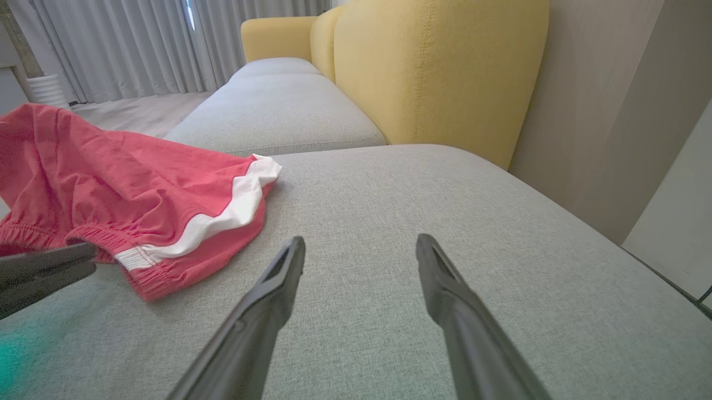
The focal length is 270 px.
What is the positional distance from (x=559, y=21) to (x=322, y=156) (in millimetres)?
560

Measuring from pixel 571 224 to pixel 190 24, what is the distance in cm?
389.1

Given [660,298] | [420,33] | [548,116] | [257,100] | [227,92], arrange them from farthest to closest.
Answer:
[227,92] > [257,100] > [548,116] > [420,33] > [660,298]

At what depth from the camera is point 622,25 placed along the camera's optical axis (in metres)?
0.426

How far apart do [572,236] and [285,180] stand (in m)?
0.325

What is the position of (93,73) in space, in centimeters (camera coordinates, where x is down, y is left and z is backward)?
(-163.3, 287.1, -284.1)

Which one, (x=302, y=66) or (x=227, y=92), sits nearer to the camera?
(x=227, y=92)

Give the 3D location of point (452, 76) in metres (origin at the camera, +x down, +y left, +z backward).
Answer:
(-0.296, -0.196, -0.552)

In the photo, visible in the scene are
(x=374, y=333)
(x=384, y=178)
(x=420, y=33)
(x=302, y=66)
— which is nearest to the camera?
(x=374, y=333)

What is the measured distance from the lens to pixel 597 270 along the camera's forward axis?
0.230m

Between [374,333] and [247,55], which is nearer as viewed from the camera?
[374,333]

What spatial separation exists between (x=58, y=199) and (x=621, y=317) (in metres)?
0.463

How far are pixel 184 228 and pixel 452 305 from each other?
8.30 inches

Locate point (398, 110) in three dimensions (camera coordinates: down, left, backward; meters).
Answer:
(-0.264, -0.100, -0.644)

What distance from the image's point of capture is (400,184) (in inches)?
13.62

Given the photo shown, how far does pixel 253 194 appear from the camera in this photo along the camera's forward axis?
263 mm

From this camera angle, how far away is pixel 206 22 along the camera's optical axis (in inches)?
113.36

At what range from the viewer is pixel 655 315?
0.635 feet

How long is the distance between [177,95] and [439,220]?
3.715 m

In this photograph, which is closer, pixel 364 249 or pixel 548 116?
pixel 364 249

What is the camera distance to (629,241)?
64.6 centimetres

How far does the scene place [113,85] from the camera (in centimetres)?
295.9

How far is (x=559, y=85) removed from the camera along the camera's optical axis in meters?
0.559
